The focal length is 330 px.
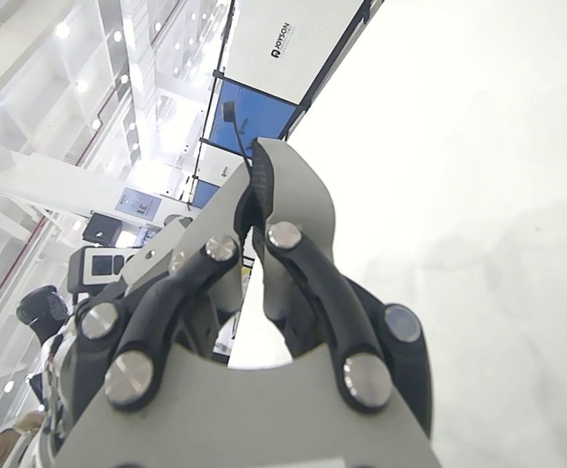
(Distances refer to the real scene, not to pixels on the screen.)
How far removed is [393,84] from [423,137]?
3.95 inches

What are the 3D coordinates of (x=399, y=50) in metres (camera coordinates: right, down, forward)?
(0.126, -0.195, 0.301)

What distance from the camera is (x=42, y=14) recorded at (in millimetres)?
5055

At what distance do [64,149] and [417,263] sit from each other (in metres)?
9.243

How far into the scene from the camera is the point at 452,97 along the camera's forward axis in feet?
0.702

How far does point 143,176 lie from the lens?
8.108 meters

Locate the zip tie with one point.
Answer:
(229, 113)

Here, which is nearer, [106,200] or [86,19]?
[106,200]

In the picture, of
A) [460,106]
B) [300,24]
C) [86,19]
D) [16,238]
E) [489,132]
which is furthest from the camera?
[16,238]

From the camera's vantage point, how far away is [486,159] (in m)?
0.177

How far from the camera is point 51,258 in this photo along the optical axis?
8.298m

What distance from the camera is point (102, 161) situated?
7824 mm

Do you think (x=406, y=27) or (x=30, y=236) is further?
(x=30, y=236)

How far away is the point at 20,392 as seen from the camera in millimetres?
8433

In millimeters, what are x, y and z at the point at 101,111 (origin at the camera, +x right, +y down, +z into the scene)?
(-4970, -3364, 7593)

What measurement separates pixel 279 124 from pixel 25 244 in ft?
27.493

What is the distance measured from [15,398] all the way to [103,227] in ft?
21.182

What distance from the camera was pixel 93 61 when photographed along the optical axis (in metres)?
6.731
